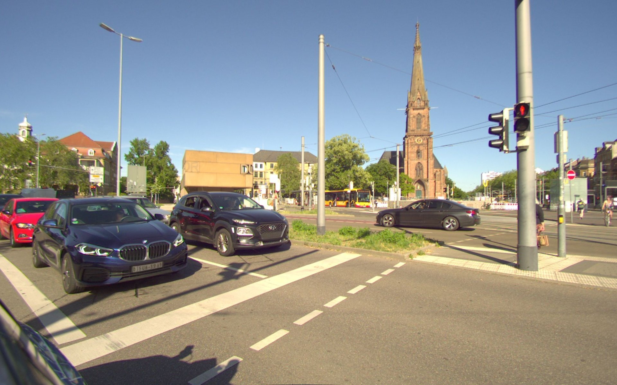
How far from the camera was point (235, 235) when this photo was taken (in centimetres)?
741

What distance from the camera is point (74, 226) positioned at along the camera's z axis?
532cm

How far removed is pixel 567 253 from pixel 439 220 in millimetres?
7039

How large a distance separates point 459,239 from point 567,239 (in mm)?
4245

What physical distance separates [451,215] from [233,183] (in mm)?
34466

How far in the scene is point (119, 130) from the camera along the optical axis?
69.9ft

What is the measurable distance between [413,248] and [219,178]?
38.6 metres

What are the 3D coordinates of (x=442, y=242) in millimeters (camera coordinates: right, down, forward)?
(4292, 1552, 9942)

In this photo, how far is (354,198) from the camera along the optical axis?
4937cm

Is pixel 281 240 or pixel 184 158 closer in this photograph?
pixel 281 240

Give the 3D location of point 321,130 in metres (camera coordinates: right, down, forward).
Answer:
(0.63, -2.13, 11.45)

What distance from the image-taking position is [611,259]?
7.72m

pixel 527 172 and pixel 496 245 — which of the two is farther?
pixel 496 245

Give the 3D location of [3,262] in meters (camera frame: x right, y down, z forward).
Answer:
(-6.78, 1.57, 7.24)

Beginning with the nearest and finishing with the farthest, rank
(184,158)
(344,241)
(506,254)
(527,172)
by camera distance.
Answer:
(527,172)
(506,254)
(344,241)
(184,158)

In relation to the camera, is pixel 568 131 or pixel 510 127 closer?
pixel 510 127

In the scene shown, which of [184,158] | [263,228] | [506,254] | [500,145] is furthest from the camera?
[184,158]

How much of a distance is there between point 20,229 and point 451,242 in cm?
1344

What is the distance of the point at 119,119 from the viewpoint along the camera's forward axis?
21349mm

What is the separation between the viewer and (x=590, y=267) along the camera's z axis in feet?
21.5

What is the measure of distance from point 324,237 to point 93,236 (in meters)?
7.27

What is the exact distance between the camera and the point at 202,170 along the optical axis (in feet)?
142

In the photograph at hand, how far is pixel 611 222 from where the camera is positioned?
56.2 feet
